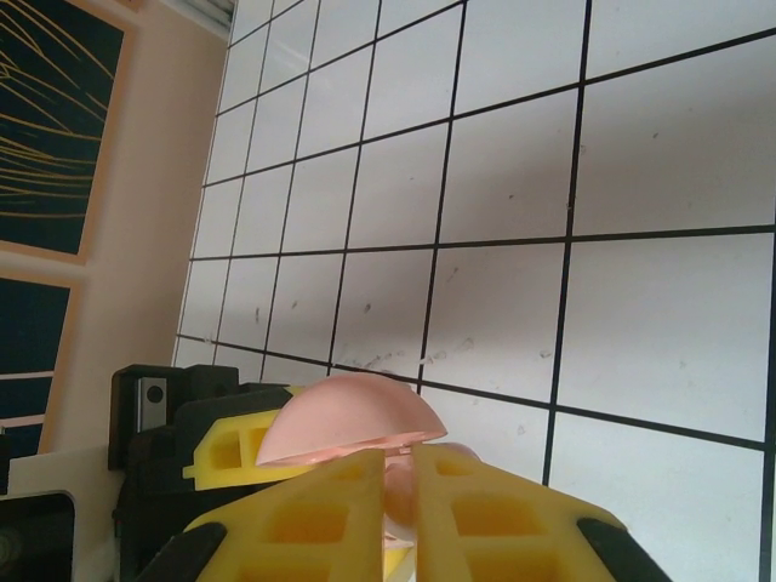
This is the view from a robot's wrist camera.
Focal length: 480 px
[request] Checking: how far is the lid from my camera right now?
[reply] 102 millimeters
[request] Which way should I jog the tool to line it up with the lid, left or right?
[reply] left
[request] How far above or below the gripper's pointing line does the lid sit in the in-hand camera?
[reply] 5 millimeters up
